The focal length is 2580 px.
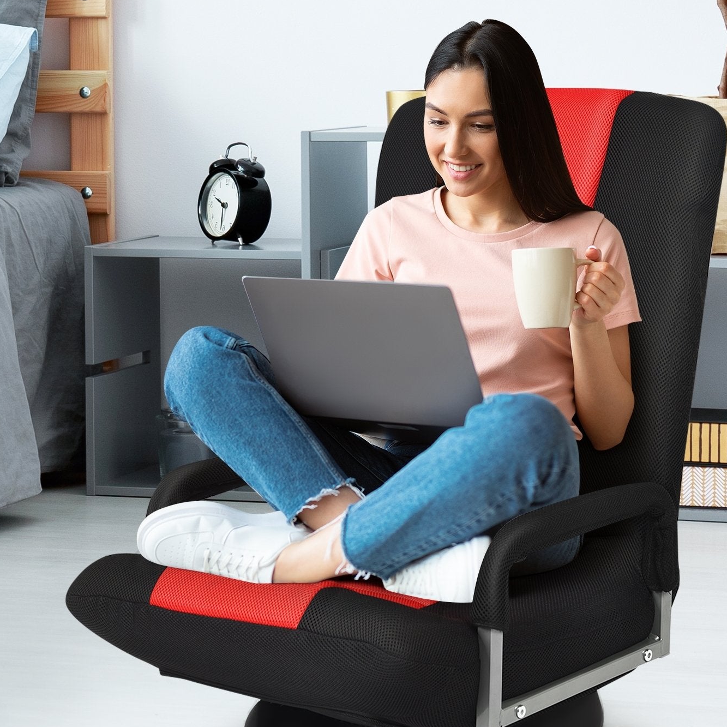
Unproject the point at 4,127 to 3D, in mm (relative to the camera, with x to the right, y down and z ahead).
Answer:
(-848, -558, 6106)

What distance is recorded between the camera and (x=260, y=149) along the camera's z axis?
6.64 metres

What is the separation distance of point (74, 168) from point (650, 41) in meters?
1.58

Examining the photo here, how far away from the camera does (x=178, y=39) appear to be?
21.8ft

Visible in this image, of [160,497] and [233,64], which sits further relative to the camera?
[233,64]

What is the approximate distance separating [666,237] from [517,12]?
10.2 ft

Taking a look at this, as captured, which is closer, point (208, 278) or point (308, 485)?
point (308, 485)

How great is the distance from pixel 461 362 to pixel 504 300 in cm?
45

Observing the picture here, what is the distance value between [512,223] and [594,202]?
162 millimetres

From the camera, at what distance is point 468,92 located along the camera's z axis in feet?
10.2

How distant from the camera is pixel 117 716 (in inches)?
138

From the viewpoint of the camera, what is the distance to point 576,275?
2.80m

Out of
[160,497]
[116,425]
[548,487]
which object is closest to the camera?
[548,487]

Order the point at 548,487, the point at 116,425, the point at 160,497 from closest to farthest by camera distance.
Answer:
the point at 548,487 < the point at 160,497 < the point at 116,425

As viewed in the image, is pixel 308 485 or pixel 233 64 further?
pixel 233 64

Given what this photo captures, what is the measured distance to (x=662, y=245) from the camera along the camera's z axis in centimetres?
322

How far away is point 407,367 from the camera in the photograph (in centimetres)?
278

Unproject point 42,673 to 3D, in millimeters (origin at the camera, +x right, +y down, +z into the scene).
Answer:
(-477, 461, 3838)

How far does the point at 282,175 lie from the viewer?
6629mm

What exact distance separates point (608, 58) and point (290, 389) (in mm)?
3273

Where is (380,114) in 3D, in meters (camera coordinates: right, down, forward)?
(0.04, -0.62, 6.46)

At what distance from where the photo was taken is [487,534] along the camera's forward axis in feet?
9.02

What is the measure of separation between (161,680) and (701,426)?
7.12 ft
